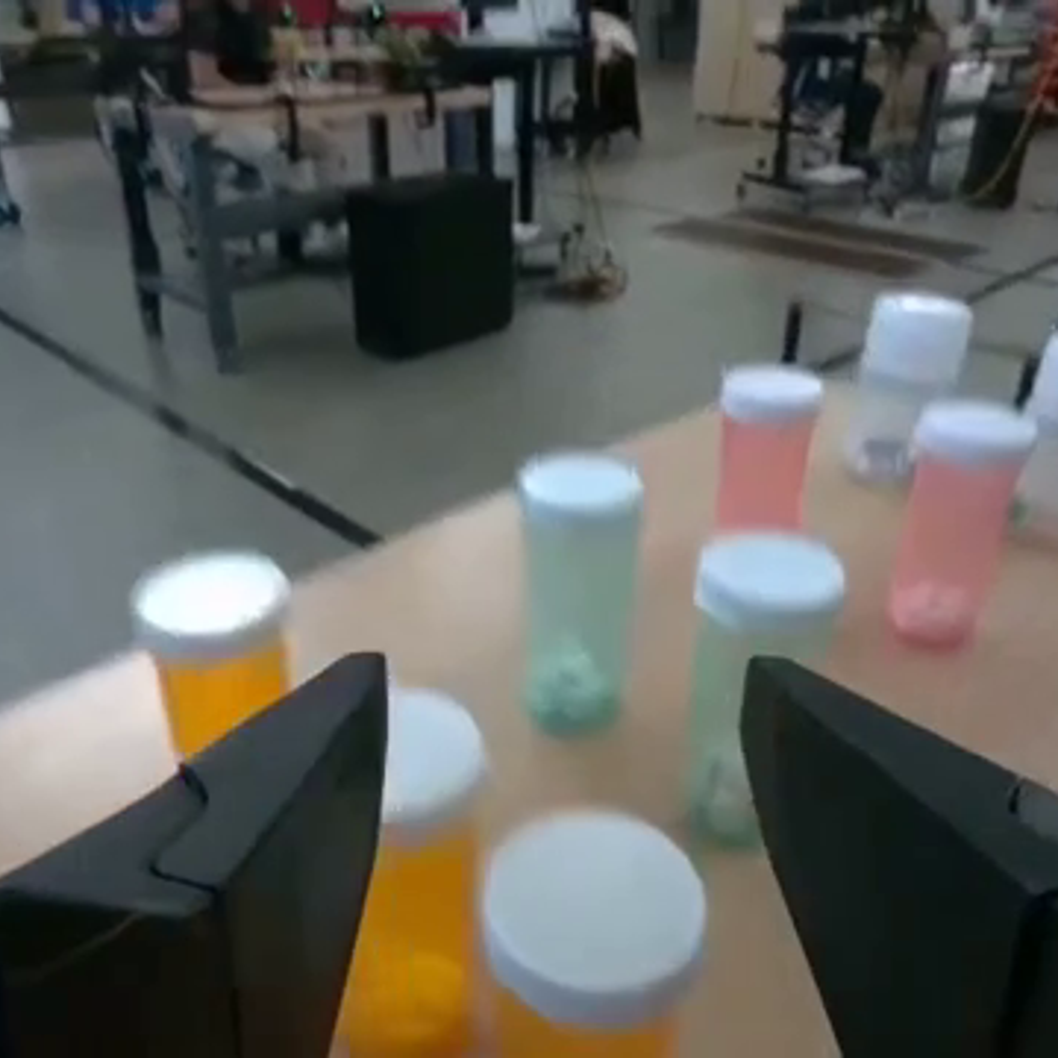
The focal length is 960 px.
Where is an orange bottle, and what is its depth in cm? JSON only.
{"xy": [586, 941], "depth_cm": 10.8}
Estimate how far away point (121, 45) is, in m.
3.208
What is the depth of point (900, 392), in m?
0.326
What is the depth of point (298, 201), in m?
3.160
